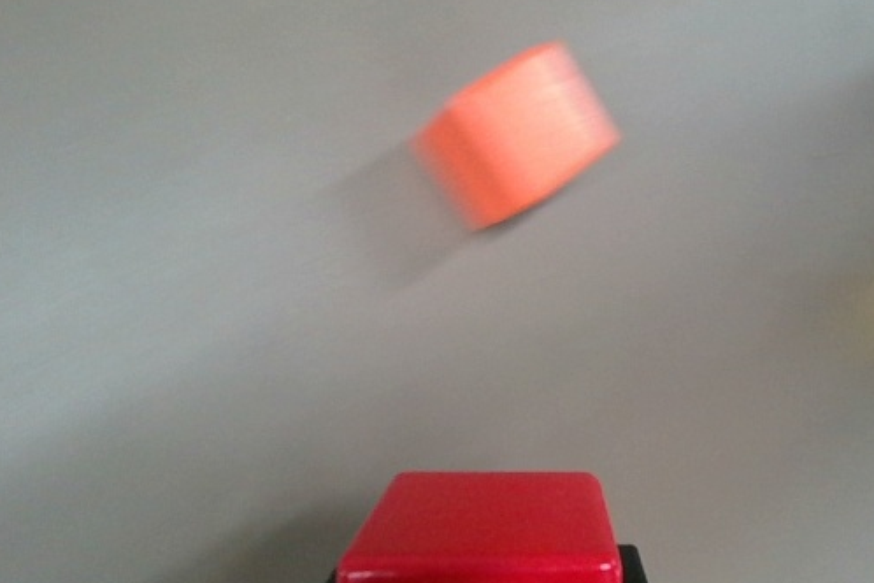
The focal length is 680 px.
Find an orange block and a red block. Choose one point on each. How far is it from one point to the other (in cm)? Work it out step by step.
Orange block: at (515, 137), depth ≈ 26.0 cm
Red block: at (479, 578), depth ≈ 11.6 cm
Difference across the image ≈ 11.4 cm
Depth difference = 26.0 - 11.6 = 14.4 cm
Straight-line distance = √(difference across the image² + depth difference²) = √(11.4² + 14.4²) = 18.4 cm
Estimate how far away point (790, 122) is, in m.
0.398
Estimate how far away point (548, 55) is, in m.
0.264
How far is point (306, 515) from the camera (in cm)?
25.2
